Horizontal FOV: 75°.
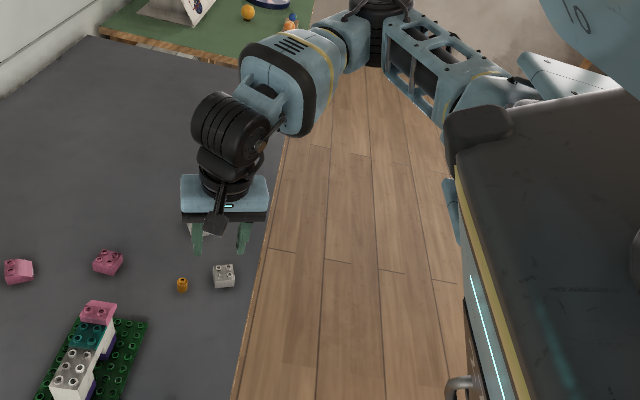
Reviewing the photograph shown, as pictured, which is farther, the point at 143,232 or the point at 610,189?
the point at 143,232

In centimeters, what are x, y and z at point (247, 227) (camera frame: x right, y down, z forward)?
(-10.4, 3.9, 60.0)

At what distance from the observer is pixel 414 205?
2.169 metres

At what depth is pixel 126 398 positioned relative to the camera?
0.538m

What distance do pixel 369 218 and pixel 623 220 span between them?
1.819 m

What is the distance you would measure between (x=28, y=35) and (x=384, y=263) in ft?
4.729

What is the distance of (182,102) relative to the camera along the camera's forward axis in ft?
3.481

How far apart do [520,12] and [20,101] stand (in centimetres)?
355.6

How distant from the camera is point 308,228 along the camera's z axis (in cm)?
187.7

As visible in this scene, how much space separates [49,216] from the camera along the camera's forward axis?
2.353 feet

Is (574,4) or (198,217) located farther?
(198,217)

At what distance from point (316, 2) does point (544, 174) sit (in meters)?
3.522

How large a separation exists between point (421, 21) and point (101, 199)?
2.051 ft

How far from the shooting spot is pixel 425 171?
2.424 meters

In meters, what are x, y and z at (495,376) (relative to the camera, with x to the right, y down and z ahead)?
(0.111, 0.111, 0.264)

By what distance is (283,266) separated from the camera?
5.541 feet

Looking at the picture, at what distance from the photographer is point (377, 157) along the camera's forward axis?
95.26 inches

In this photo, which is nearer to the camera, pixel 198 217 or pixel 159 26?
pixel 198 217

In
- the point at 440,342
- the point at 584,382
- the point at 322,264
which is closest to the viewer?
the point at 584,382

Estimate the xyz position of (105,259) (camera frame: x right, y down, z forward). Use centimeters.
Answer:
(-33.7, 9.4, 65.8)

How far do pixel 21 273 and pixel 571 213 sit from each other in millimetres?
700

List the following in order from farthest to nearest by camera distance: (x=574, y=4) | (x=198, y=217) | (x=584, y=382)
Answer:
(x=198, y=217), (x=574, y=4), (x=584, y=382)

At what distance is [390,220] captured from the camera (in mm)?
2041
